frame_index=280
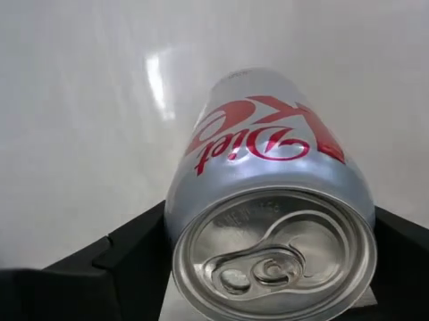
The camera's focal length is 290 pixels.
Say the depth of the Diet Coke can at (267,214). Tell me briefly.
Roughly 8.0 centimeters from the viewpoint.
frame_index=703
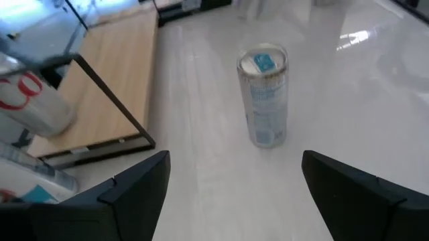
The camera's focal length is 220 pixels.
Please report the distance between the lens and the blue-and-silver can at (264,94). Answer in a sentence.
The camera is 22.2 centimeters from the blue-and-silver can at (264,94).
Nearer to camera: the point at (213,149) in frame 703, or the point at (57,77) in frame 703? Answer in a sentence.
The point at (213,149) in frame 703 is closer to the camera.
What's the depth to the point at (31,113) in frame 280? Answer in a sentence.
That's 26.8 centimeters.
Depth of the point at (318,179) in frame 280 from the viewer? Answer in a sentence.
It's 7.6 centimeters away.
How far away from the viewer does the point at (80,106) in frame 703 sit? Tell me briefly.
37.5 centimeters or so.
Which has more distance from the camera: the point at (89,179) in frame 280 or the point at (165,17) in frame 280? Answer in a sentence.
The point at (89,179) in frame 280 is the farther one.
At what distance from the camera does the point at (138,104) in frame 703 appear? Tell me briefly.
Depth: 34.9 centimeters.
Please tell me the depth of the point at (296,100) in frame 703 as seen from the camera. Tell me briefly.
35.2 centimeters or so.
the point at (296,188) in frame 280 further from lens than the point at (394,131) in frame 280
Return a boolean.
False
